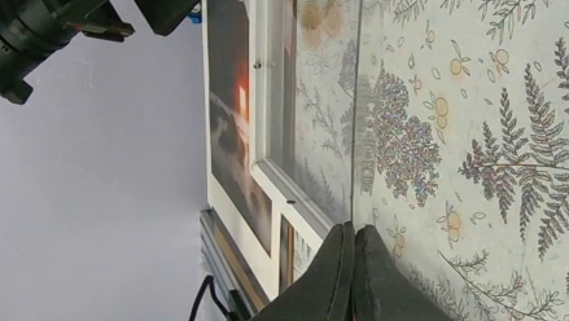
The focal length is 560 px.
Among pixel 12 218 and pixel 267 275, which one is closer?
pixel 267 275

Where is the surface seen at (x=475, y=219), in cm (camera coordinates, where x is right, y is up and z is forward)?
(9.5, -2.9, 26.9)

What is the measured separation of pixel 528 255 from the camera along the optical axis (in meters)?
0.236

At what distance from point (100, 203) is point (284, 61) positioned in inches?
20.29

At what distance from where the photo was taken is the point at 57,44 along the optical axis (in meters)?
0.481

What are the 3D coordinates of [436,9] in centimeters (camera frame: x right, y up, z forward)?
(7.8, 7.8, 28.1)

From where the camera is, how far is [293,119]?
1.623 ft

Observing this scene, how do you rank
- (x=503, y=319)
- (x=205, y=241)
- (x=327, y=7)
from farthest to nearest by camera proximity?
1. (x=205, y=241)
2. (x=327, y=7)
3. (x=503, y=319)

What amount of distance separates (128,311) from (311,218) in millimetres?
661

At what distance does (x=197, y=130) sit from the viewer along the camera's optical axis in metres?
0.894

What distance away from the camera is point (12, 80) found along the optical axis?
497mm

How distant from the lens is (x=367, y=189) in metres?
0.376

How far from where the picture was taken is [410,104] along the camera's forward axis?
1.030 ft

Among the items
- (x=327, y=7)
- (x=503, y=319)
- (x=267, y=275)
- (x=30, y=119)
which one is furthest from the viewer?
(x=30, y=119)

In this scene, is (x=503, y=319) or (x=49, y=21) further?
(x=49, y=21)

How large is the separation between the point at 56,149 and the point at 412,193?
65.0 centimetres

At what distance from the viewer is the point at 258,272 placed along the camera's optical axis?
64.3cm

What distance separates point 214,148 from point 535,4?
0.605m

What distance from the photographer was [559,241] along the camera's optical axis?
21.8 cm

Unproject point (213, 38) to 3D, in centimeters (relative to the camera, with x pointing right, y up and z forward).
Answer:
(-8.7, 15.6, 73.3)

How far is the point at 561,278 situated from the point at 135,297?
2.805ft

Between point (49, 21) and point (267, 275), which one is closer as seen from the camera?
point (49, 21)

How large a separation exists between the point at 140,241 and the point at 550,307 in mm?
792
